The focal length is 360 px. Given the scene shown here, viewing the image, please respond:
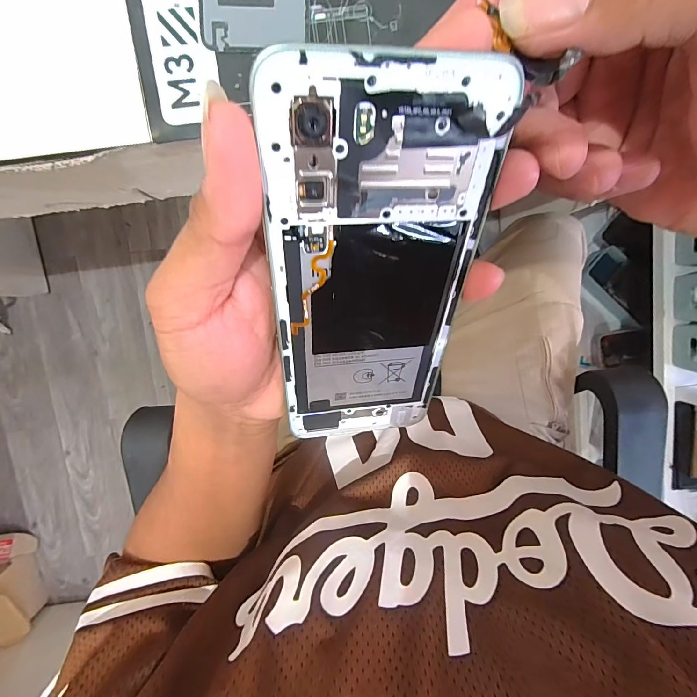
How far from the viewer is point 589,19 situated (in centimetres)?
9.3

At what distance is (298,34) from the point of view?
0.242 meters

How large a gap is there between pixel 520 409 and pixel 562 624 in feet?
1.022

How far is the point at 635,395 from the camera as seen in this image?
0.388m

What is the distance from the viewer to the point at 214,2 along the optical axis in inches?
9.40

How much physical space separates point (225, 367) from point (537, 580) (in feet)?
0.603

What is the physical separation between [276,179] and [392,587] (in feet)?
0.629

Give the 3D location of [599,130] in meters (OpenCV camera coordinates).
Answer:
(0.100, -0.087, 0.143)

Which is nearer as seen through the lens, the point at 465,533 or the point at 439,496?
the point at 465,533

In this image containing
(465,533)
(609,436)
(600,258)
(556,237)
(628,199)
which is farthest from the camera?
(600,258)

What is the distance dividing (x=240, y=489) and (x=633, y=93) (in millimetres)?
281

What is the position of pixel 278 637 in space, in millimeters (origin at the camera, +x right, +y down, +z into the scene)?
(-33, 136, 169)

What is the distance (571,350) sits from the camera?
0.463 meters

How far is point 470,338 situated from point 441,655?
36.4 cm

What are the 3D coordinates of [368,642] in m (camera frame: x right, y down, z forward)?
(0.009, 0.129, 0.157)

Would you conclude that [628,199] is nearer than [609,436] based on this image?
Yes

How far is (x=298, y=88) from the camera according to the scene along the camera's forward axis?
9.3cm

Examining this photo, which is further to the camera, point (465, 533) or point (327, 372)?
point (465, 533)

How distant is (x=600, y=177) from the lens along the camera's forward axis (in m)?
0.118

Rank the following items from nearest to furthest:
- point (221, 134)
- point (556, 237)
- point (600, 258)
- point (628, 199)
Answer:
point (221, 134), point (628, 199), point (556, 237), point (600, 258)

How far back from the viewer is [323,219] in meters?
0.117

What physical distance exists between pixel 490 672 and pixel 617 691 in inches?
1.76

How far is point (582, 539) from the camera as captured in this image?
18.7cm
